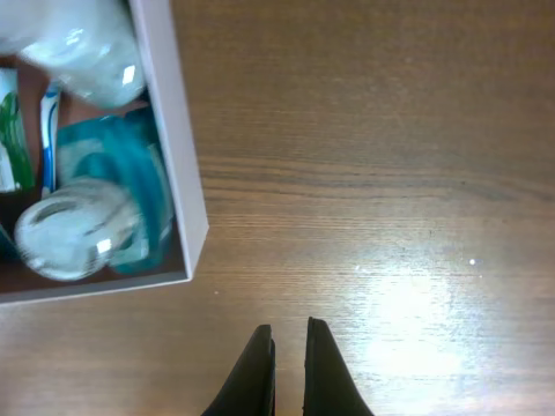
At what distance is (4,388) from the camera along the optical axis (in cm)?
36.2

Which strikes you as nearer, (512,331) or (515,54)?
(515,54)

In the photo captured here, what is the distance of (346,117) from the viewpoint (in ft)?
0.976

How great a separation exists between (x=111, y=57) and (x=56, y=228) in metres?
0.087

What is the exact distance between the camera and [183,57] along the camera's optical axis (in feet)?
0.911

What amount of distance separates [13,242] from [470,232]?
38.4 cm

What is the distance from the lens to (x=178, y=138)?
241 mm

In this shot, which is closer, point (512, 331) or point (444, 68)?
point (444, 68)

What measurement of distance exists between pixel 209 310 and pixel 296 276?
8.6 cm

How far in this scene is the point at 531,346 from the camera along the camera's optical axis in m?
0.381

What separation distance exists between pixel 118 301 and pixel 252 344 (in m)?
0.300

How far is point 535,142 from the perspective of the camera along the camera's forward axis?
0.312m

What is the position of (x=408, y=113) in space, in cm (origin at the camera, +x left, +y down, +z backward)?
(-10.5, -7.5, -29.9)

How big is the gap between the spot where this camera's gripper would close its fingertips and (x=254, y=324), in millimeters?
271

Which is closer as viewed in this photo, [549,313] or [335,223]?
[335,223]

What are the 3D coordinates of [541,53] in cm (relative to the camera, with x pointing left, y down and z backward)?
(-20.6, -12.1, -29.0)

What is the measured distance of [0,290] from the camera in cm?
24.4

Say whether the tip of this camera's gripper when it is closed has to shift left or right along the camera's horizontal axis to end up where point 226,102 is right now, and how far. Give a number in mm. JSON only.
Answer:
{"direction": "left", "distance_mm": 39}

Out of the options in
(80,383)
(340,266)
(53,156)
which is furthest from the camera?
(80,383)

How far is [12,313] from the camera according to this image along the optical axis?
1.104 feet

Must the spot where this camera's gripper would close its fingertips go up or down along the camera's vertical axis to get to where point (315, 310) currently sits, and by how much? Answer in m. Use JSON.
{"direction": "down", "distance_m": 0.062}

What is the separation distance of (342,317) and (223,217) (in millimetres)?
149

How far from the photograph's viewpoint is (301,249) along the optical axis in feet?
1.089

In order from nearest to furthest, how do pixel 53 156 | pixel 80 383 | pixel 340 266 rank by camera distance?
pixel 53 156, pixel 340 266, pixel 80 383

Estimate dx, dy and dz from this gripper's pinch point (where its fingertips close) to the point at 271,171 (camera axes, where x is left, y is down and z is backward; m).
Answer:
(0.005, -0.064, -0.213)

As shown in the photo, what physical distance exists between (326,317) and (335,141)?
0.166 m

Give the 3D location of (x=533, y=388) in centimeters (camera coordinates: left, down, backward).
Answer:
(-27.4, 19.4, -39.9)
